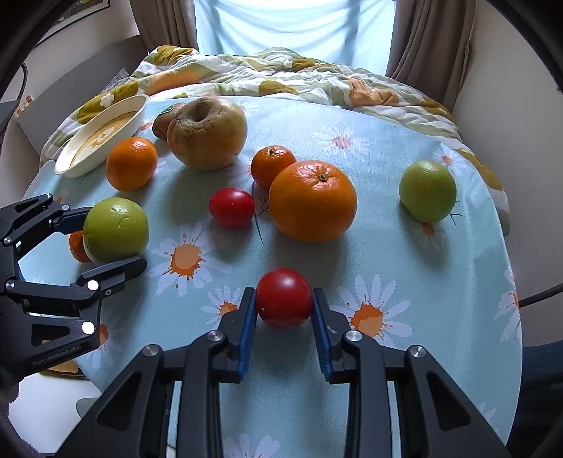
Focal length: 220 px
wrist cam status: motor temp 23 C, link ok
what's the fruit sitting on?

a table with a floral cloth

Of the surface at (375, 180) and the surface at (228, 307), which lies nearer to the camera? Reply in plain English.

Of the surface at (375, 180) and the surface at (228, 307), the one in front from the camera's view is the surface at (228, 307).

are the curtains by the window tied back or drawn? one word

Tied

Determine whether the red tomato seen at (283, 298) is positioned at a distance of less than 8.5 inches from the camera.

yep

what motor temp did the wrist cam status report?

23 C

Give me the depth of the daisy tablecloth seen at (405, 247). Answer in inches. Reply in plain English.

The estimated depth of the daisy tablecloth seen at (405, 247) from the camera is 6.0 inches.

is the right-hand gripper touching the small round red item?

Yes, its fingertips are on either side of the red item.

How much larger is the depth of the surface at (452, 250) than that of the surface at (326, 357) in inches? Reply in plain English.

The surface at (452, 250) is more remote from the camera than the surface at (326, 357) by 3.0 inches.

